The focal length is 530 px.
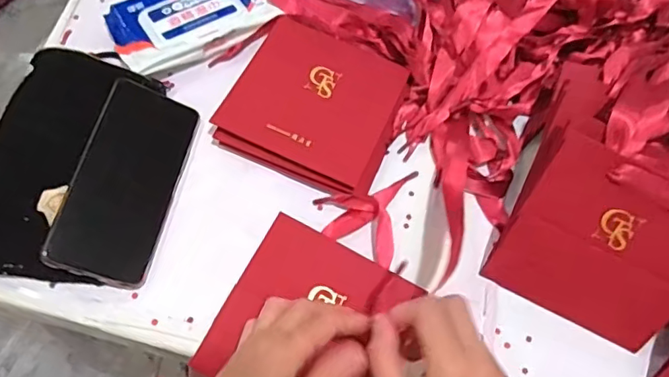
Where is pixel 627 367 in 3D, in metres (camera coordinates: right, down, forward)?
(0.240, 0.147, 0.437)

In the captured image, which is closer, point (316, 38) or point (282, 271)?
point (282, 271)

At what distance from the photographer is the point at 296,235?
0.439 meters

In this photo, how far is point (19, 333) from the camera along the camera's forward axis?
1143 millimetres

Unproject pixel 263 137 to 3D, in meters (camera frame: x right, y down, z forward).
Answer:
(-0.063, -0.045, 0.462)

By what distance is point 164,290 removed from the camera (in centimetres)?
42.5

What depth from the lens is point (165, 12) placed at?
502 mm

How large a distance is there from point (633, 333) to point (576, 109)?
188mm

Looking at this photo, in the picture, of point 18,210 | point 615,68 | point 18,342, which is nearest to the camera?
point 18,210

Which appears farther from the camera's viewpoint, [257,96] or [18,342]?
[18,342]

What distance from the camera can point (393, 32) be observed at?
20.63 inches

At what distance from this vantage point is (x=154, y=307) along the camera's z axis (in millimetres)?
418

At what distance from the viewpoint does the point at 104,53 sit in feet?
1.646

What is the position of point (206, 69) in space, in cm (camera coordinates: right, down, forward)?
(-12.4, -11.5, 50.7)

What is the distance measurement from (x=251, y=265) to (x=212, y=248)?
0.040 meters

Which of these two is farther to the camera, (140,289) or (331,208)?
(331,208)

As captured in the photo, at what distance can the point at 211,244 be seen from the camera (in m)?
0.442

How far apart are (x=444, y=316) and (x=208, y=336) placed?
184 millimetres

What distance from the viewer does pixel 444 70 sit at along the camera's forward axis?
482mm

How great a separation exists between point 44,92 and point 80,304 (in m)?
0.178

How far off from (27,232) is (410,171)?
324 mm

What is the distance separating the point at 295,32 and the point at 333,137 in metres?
0.115

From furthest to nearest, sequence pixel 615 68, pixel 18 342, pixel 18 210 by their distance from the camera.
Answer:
pixel 18 342
pixel 615 68
pixel 18 210
